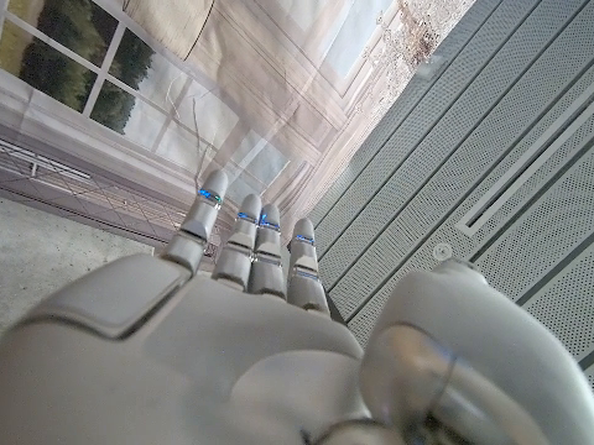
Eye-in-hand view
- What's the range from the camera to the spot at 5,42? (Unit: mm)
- approx. 421 millimeters
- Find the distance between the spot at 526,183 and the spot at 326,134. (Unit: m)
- approx. 0.922 meters
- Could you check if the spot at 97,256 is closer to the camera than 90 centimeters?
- yep
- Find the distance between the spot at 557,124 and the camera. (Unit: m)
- approx. 1.085 meters
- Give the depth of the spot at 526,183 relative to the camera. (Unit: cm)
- approx. 108.1 centimeters
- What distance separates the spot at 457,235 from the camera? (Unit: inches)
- approx. 46.0 inches
